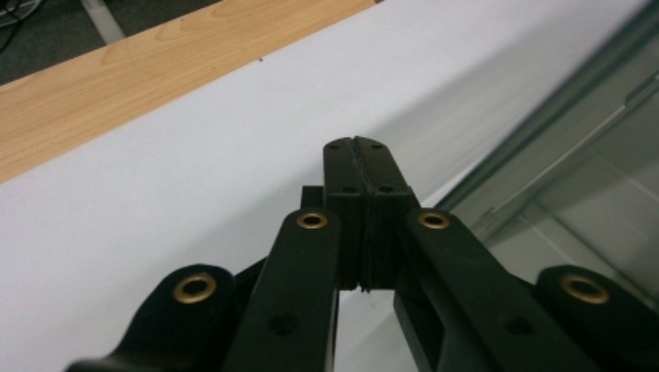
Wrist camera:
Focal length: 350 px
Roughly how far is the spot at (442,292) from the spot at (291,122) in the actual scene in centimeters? 15.0 cm
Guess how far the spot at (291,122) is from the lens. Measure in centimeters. 19.5 cm
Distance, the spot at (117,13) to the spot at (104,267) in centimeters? 149.5 cm
